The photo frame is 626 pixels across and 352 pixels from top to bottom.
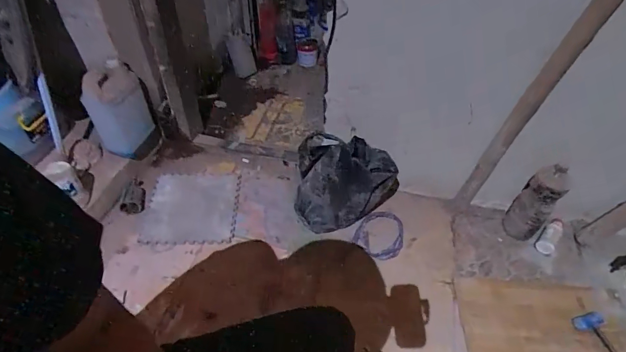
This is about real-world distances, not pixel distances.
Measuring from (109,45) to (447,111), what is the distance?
1051mm

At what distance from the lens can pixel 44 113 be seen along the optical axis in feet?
3.989

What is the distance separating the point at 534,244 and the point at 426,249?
348 millimetres

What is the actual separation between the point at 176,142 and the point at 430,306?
3.446ft

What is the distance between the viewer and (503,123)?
1.078 meters

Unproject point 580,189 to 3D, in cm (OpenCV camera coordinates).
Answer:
(83.4, 4.3, 119.6)

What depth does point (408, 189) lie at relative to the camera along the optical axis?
1.364m

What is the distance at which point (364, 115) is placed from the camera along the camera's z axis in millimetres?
1204

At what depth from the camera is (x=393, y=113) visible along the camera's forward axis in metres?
1.164

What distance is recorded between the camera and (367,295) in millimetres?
1136

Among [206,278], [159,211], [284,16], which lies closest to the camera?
[206,278]

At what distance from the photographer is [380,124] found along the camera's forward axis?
3.985 ft

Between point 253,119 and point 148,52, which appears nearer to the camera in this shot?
point 148,52

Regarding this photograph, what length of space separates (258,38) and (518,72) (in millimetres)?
1442

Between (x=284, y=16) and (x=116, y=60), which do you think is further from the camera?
(x=284, y=16)

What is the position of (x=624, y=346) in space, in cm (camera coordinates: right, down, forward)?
(84.2, 46.1, 103.8)

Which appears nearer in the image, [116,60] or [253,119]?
[116,60]

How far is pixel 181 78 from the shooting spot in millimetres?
1554

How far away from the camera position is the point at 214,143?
147.5 cm

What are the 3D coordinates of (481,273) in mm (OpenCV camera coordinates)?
(520, 301, 1183)

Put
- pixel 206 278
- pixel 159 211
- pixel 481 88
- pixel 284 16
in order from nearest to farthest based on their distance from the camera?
pixel 481 88, pixel 206 278, pixel 159 211, pixel 284 16

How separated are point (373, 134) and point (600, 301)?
2.694 feet

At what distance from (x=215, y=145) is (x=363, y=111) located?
605 mm
